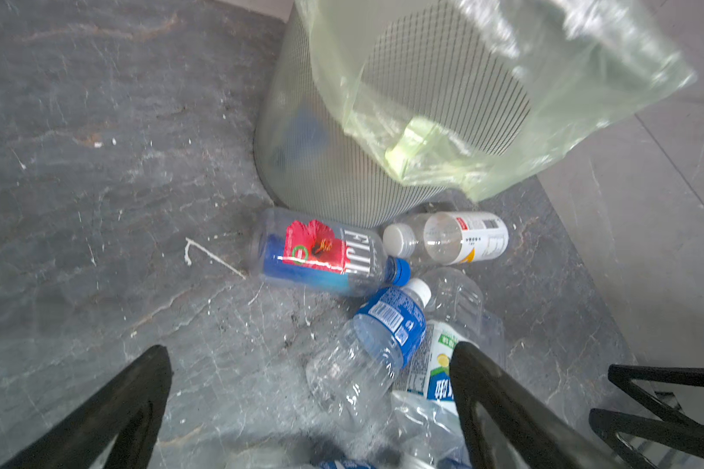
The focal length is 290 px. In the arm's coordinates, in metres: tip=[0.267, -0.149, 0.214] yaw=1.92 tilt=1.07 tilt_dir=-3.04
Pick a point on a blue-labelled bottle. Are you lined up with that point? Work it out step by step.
Blue-labelled bottle: pixel (325, 255)
Where the gripper would land if lowered straight down: (217, 381)
Error right in the image ≈ 0.072 m
Error up in the image ≈ 0.094 m
Image right, in the arm's axes = (cos(yaw), sin(yaw)) = (cos(1.92), sin(1.92)) = (-0.342, 0.940)
Image up, in the arm's axes = (-sin(yaw), cos(yaw)) = (-0.940, -0.342)
Move = error right × image right + error up × image up = 0.072 × (-0.342, 0.940) + 0.094 × (-0.940, -0.342) = (-0.113, 0.036) m
Goal = tip + move = (0.267, -0.149) + (-0.113, 0.036) = (0.154, -0.113) m
Length of the move = √((-0.113)² + 0.036²) = 0.119 m
Lined up (within 0.02 m)? 0.119 ≥ 0.02, so no
